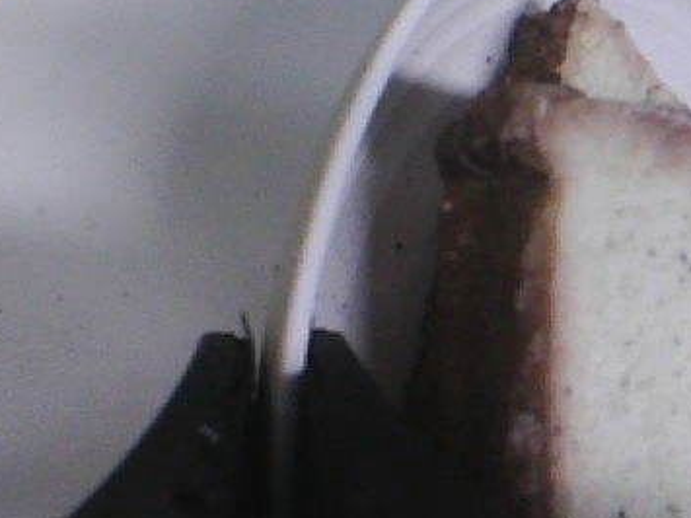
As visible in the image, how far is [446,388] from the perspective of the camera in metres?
0.144

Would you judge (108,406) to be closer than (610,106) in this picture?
No

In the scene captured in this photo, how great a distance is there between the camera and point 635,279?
134 mm

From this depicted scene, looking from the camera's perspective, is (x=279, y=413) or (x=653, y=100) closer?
(x=279, y=413)

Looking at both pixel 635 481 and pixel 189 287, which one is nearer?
pixel 635 481

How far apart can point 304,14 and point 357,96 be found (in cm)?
13.3

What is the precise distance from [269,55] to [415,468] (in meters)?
0.162

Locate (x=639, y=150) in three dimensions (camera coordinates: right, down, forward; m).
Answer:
(0.041, -0.015, 0.136)

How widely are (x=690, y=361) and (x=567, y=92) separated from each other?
41 mm

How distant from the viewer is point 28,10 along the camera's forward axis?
0.184 meters

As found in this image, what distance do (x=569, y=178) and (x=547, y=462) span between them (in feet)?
0.121

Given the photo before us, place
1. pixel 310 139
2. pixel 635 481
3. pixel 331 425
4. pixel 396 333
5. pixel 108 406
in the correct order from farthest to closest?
1. pixel 310 139
2. pixel 108 406
3. pixel 396 333
4. pixel 635 481
5. pixel 331 425

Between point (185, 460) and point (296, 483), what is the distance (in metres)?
0.025

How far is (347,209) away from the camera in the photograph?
15.1 cm

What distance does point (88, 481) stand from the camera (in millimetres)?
182

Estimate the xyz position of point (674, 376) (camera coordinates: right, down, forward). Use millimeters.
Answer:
(44, 16, 137)

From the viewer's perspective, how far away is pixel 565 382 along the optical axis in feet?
0.423

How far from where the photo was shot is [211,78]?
0.218 m

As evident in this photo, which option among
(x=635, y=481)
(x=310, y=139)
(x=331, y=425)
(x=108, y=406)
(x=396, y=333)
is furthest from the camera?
(x=310, y=139)

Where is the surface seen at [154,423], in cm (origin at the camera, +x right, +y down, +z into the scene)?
(-2.0, 1.7, 9.8)

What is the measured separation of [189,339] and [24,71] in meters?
0.066

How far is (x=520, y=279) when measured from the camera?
0.430ft

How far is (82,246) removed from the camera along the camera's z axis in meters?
0.187
